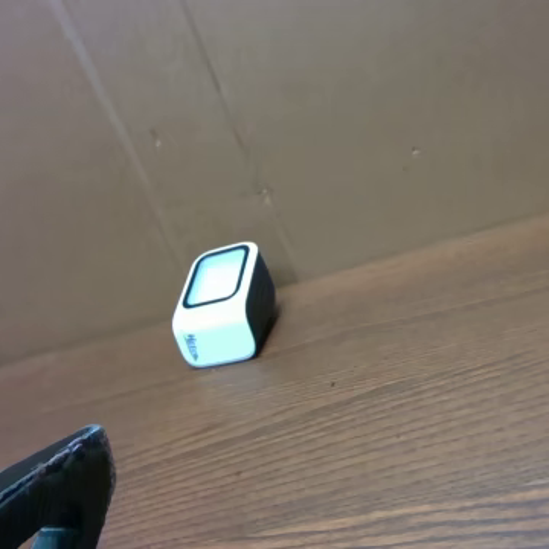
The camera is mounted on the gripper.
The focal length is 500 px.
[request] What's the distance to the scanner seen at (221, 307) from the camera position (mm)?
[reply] 519 mm.
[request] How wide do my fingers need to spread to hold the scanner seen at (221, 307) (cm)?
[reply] 11.8 cm, roughly.
